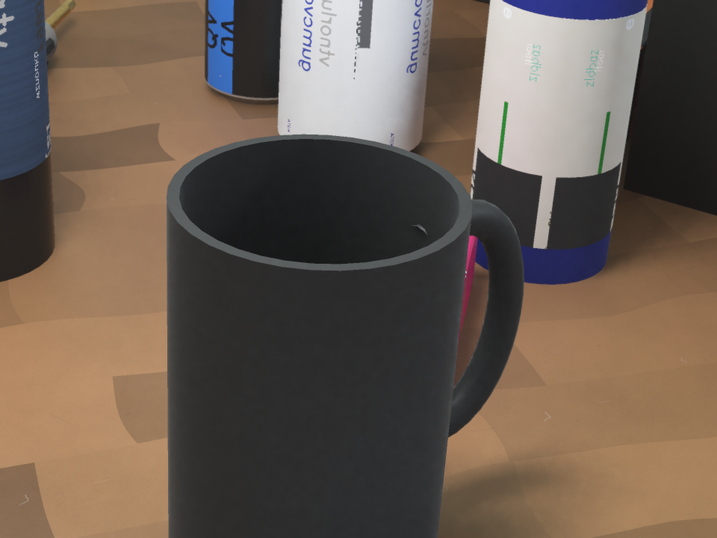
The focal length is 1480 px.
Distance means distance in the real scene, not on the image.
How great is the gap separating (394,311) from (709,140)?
0.999ft

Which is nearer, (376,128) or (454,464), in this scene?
(454,464)

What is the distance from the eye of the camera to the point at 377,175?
38.6cm

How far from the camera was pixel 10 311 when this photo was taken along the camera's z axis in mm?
513

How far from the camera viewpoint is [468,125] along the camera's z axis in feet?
2.23

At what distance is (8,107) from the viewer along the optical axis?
502 millimetres

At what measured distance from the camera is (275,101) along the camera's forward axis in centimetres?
68.6

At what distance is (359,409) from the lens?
13.52 inches

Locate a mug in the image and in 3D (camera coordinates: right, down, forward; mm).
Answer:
(323, 347), at (-8, 18, 333)

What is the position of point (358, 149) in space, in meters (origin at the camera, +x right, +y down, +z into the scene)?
(0.000, -0.031, 0.385)

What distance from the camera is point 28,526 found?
41.3 cm

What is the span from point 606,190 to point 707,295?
0.185 feet

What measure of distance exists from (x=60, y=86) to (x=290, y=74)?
13.3 centimetres

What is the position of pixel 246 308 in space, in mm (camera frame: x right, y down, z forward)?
(-25, 9, 332)

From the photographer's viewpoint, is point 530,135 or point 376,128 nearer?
point 530,135

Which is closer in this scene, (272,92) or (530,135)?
(530,135)

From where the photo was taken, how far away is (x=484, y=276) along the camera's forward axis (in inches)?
21.84

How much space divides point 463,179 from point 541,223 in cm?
9.4
